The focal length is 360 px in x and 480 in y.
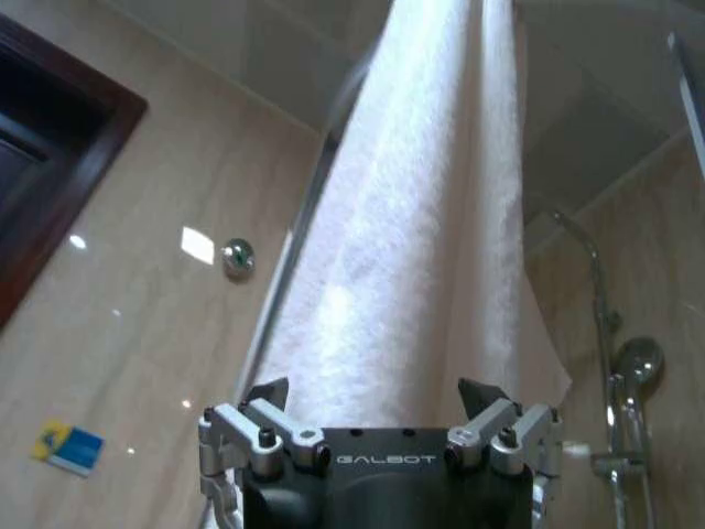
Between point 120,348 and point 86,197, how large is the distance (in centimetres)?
41.3

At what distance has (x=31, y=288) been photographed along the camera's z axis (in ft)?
3.44

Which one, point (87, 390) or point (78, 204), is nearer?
point (87, 390)

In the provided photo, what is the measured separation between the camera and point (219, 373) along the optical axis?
3.716ft

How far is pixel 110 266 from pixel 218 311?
1.138ft

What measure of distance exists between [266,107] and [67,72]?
2.252 ft

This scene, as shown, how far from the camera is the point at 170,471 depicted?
100.5cm

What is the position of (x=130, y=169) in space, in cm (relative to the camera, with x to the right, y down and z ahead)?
(-79.4, -26.9, 124.5)

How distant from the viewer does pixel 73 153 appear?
1216 mm

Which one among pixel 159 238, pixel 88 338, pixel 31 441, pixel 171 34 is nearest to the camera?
pixel 31 441

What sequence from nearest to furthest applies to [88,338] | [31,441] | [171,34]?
1. [31,441]
2. [88,338]
3. [171,34]

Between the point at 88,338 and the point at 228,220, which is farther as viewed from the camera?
the point at 228,220

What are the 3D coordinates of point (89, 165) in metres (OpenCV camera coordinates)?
(-0.901, -0.267, 1.197)

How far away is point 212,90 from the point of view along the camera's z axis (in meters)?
1.44

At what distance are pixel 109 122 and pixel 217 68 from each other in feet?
1.41

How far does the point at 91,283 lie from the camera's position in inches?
43.42

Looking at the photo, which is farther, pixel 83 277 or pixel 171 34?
pixel 171 34

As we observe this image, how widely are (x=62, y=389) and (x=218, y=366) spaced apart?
40.6 cm

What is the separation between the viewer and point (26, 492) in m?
0.89

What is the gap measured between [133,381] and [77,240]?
0.40 metres

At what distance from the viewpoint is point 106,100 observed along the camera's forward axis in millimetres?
1276

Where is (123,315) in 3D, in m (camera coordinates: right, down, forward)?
(-0.720, 0.101, 1.098)

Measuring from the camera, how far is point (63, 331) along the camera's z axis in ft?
3.40
